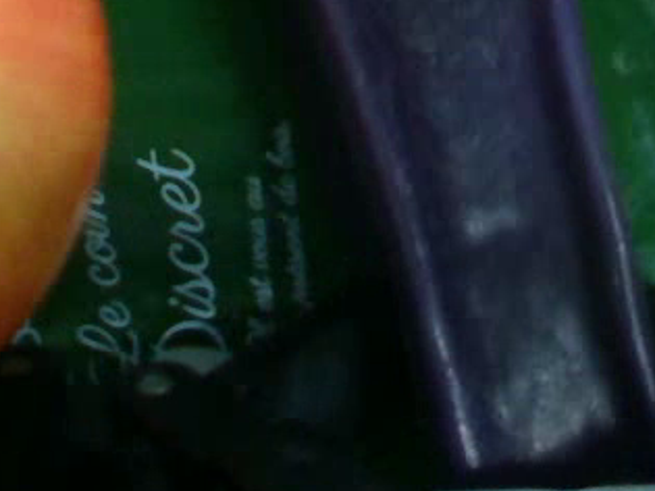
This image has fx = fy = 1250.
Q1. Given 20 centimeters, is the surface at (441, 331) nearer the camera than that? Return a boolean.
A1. True

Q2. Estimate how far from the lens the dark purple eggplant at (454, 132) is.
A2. 16.1 centimeters

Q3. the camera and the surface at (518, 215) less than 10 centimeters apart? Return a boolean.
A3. False

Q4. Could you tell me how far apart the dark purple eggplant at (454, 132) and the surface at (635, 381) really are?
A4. 3.8 centimeters

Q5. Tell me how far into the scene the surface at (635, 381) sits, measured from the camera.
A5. 16.2 centimeters

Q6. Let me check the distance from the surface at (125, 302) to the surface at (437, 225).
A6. 5.0 centimeters

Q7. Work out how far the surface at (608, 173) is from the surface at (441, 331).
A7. 3.2 centimeters

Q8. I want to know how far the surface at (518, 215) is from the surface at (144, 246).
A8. 5.5 centimeters

